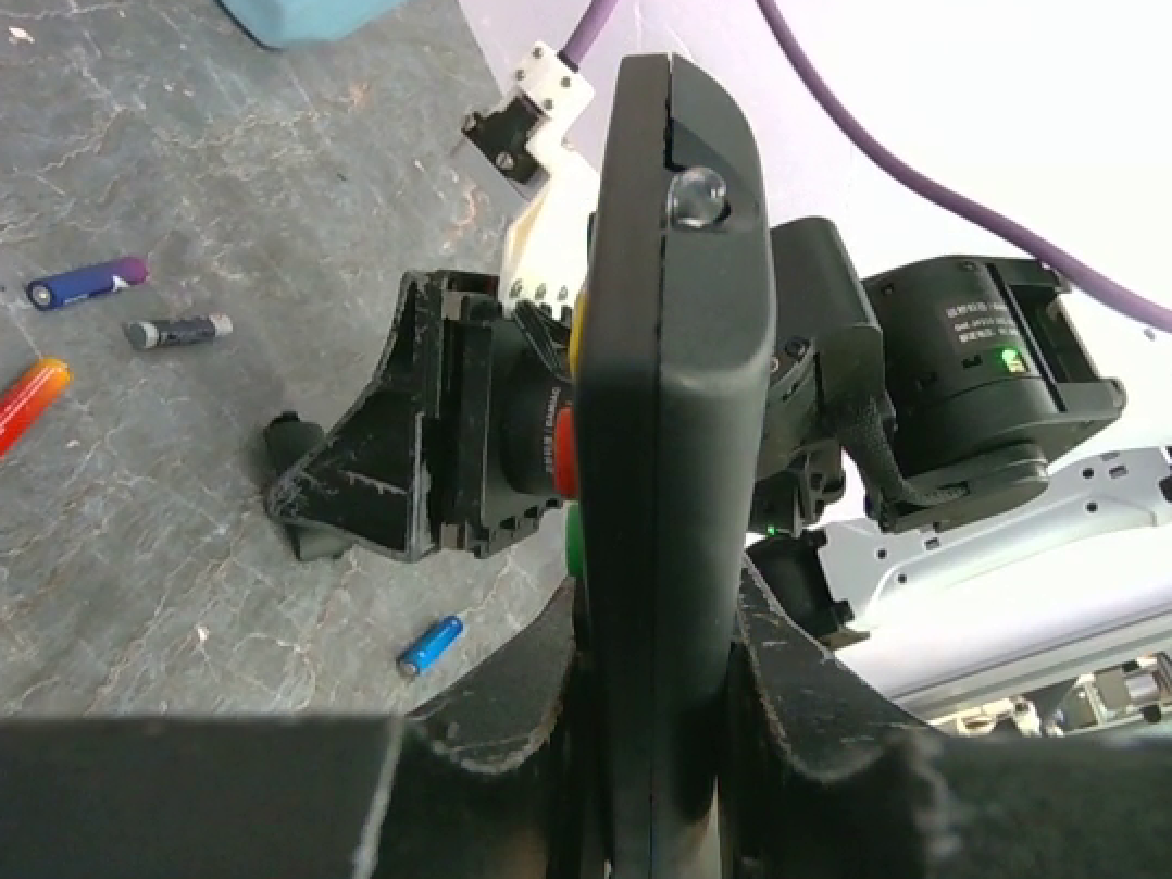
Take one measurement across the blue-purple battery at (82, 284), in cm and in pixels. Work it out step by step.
Actual size ≈ 4.2 cm
Opposite edges: (28, 298), (146, 268)
Apparent size = √((146 - 28)² + (298 - 268)²) = 122 px
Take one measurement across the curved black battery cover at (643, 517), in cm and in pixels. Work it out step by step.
Actual size ≈ 1.3 cm
Opposite edges: (582, 512), (744, 527)
Apparent size = √((744 - 582)² + (527 - 512)²) = 163 px
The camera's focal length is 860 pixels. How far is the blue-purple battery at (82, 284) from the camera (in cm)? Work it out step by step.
Distance from the camera = focal length · actual size / apparent size = 860 · 4.2 / 122 = 29.6 cm
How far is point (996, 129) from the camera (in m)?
0.737
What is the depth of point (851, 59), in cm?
74.4
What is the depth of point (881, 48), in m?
0.738
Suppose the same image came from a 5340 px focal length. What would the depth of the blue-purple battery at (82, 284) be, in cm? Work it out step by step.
Distance from the camera = focal length · actual size / apparent size = 5340 · 4.2 / 122 = 183.8 cm
